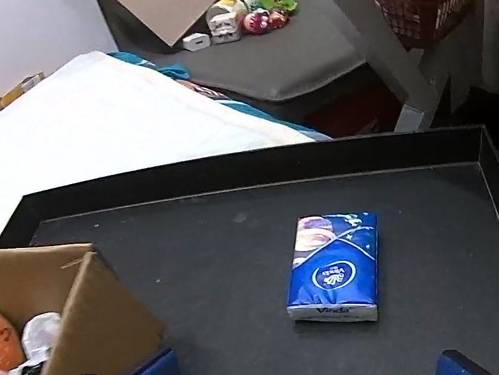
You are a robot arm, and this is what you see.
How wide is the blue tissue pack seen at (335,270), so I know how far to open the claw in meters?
0.05
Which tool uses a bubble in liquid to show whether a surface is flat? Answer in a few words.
A spirit level
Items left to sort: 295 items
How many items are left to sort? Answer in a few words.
295 items
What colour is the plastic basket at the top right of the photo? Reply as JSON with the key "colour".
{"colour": "red"}
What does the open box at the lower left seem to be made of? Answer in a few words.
Brown cardboard
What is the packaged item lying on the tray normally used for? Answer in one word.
Wiping
